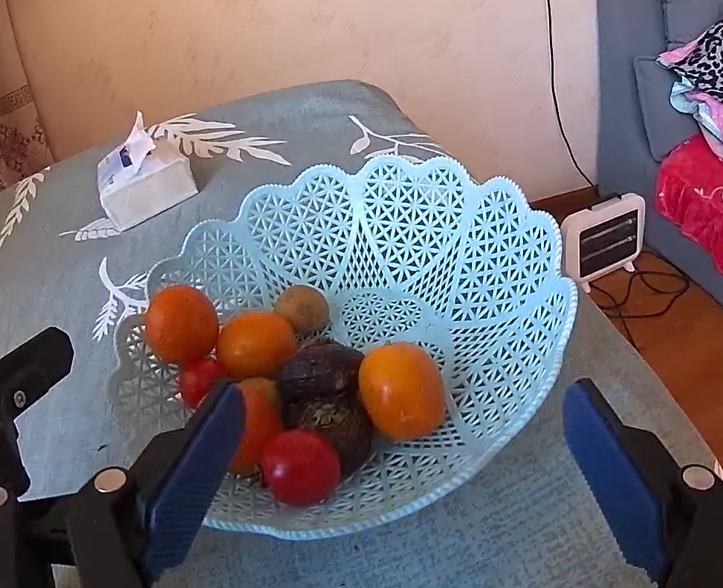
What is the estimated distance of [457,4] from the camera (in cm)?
105.9

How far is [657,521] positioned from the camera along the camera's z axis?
0.059 metres

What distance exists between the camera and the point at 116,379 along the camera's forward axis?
0.610 feet

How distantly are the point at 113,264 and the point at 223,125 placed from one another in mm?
265

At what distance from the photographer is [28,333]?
0.307 metres

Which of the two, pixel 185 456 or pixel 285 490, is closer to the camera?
pixel 185 456

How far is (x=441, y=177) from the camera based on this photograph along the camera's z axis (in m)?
0.244

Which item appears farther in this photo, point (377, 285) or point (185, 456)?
point (377, 285)

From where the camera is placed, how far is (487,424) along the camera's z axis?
0.522ft

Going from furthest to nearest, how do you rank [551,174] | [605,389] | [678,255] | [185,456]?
[551,174] → [678,255] → [605,389] → [185,456]

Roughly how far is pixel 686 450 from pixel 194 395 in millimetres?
221

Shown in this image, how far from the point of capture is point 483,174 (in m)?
1.392

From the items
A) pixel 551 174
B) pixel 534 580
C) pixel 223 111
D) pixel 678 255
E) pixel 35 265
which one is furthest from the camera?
pixel 551 174

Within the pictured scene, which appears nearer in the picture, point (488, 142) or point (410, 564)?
point (410, 564)

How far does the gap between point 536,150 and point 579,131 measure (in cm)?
18.4

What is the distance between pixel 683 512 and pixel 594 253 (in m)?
1.286

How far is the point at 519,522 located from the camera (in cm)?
14.9

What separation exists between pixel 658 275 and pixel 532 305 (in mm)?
1332

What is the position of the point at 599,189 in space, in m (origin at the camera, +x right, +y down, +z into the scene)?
(0.863, -0.373, 1.475)

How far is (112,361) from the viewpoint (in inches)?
10.50

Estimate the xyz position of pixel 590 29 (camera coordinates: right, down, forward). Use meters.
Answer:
(0.721, -0.843, 1.149)

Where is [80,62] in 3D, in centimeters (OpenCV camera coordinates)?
(-76.1, -59.0, 92.8)

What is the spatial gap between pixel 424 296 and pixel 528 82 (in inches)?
50.04
